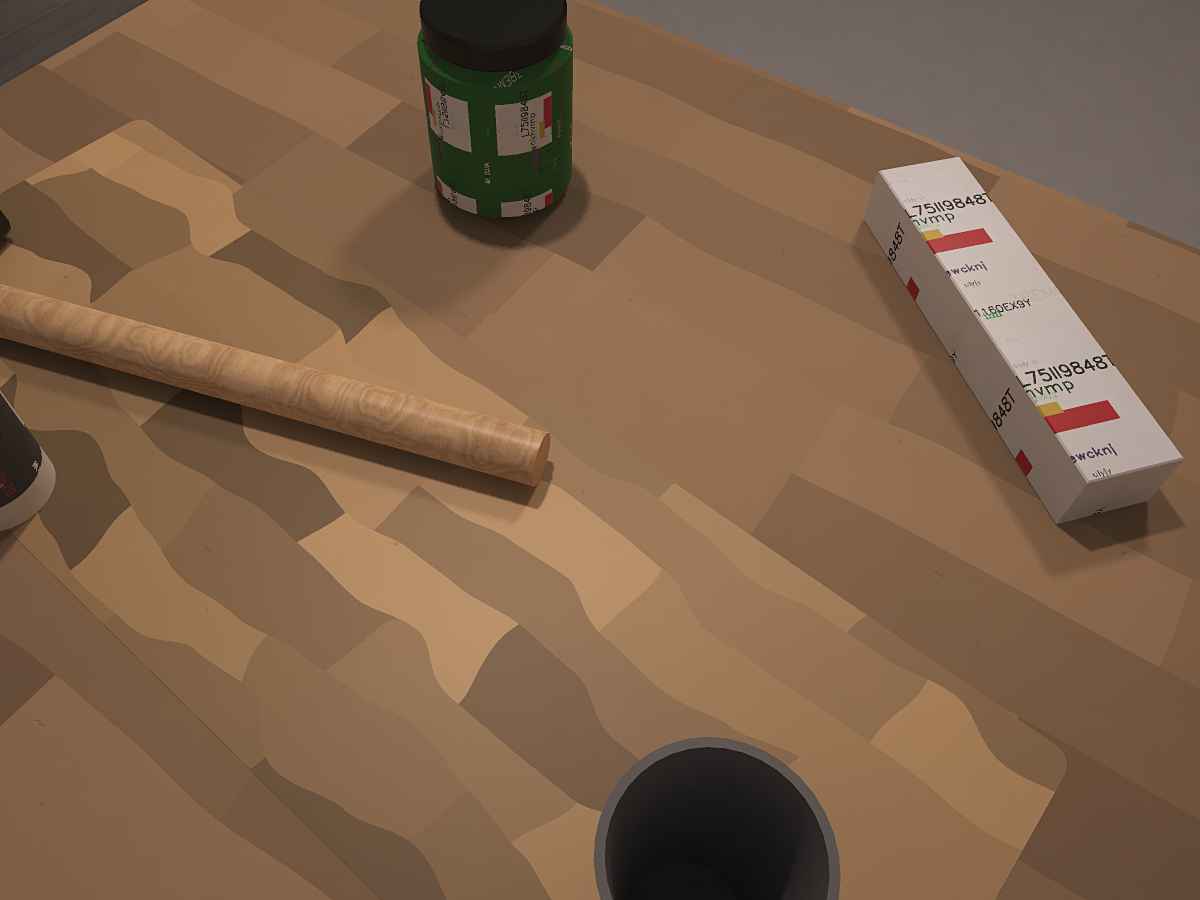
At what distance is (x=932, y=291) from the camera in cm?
51.5

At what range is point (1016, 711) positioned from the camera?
406 mm

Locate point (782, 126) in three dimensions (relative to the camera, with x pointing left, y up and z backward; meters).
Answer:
(-0.110, 0.195, -0.615)

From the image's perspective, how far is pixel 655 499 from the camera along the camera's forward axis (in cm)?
45.8

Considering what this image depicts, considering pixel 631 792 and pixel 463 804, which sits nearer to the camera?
pixel 631 792

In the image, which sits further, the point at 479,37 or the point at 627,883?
the point at 479,37

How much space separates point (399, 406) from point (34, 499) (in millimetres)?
160

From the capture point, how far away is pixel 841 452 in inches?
18.76

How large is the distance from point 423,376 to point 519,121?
13.5cm

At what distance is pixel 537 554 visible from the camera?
0.44 m

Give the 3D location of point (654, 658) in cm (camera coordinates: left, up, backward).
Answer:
(-2.2, -8.5, -41.4)

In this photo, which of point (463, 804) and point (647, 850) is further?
point (463, 804)

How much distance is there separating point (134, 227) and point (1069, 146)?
5.934 feet

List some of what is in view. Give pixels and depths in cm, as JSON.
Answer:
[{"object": "box", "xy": [1018, 343], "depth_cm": 47.3}]

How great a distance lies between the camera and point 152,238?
0.54m

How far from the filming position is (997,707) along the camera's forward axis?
0.41m

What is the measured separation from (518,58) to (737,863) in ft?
1.19

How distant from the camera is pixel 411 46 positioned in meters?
0.65
